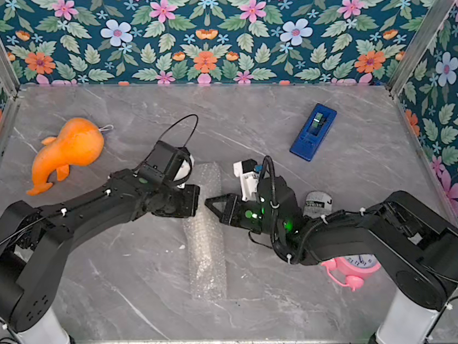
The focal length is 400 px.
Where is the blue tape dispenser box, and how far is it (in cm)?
(305, 145), 102.5 cm
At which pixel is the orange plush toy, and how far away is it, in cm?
(79, 142), 99.9 cm
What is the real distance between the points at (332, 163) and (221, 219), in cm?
40.0
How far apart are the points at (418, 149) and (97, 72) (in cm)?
96.3
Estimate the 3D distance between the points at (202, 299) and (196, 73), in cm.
65.7
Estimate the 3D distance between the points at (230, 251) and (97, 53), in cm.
66.4
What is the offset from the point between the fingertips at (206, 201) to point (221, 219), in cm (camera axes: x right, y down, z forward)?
2.5, 1.8, -9.0
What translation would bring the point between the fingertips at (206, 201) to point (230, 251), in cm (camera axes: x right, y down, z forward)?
5.4, 10.9, -1.1
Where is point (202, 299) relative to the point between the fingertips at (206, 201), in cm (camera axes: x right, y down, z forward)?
-1.4, 18.7, -8.4
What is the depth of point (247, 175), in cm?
86.4
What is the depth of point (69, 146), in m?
1.000
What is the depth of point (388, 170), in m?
1.046
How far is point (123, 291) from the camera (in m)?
0.852
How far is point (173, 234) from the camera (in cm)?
92.7
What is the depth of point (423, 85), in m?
1.142
